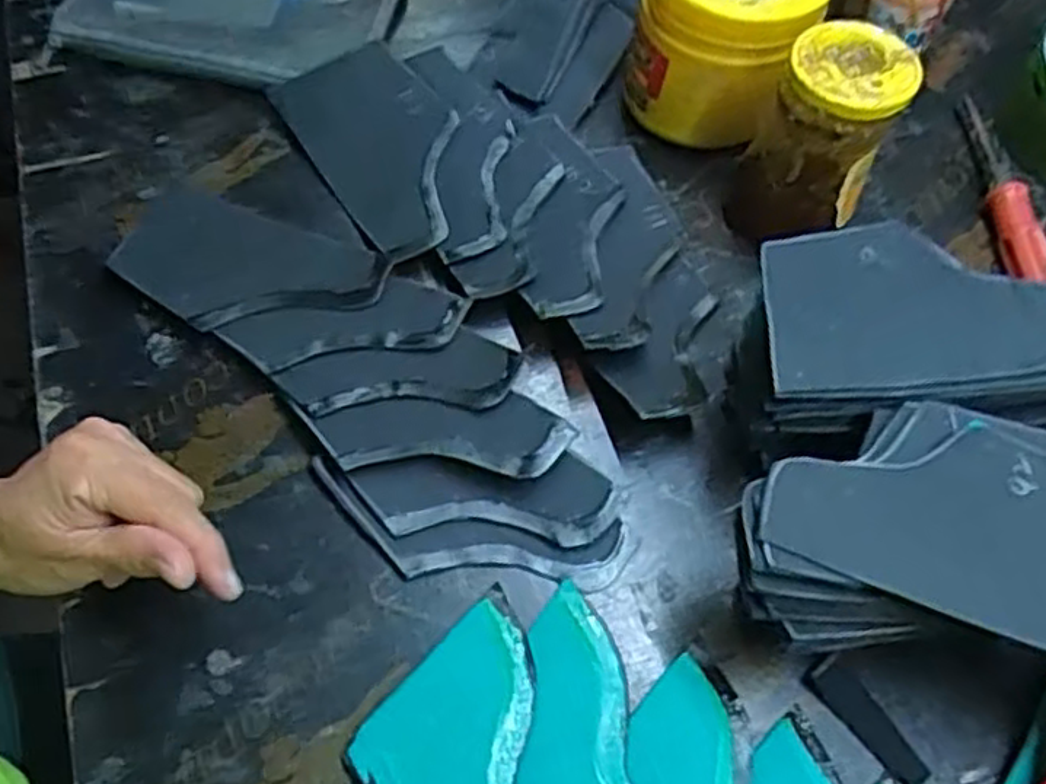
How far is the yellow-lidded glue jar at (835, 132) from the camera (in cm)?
47.1
